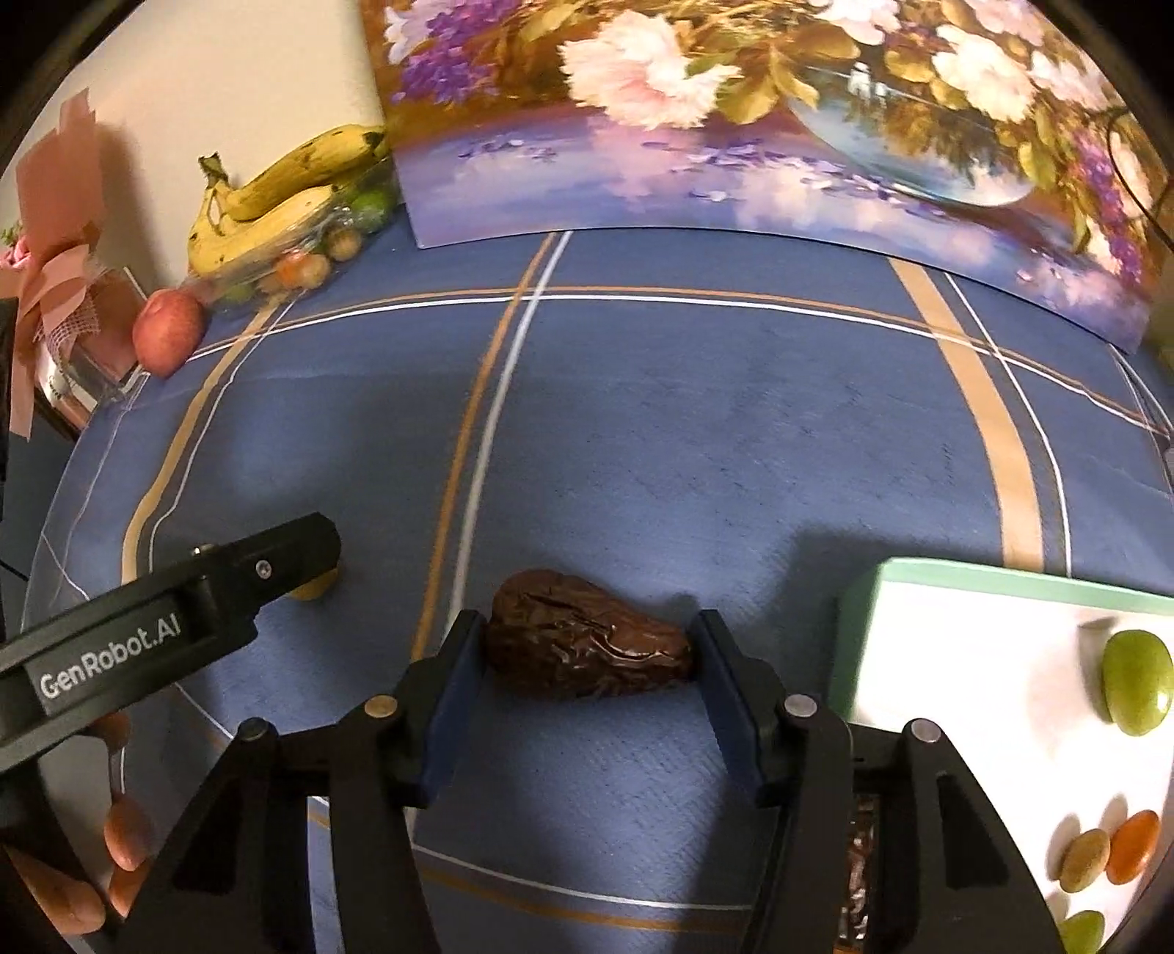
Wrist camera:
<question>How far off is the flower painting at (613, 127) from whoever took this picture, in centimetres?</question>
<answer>approximately 17.2 cm</answer>
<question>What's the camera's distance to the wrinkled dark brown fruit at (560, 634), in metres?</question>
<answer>approximately 0.102 m</answer>
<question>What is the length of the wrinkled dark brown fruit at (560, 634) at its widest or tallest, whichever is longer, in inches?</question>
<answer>approximately 2.0 in</answer>
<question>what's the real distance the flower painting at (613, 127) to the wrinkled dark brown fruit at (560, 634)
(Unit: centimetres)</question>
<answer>approximately 23.7 cm</answer>
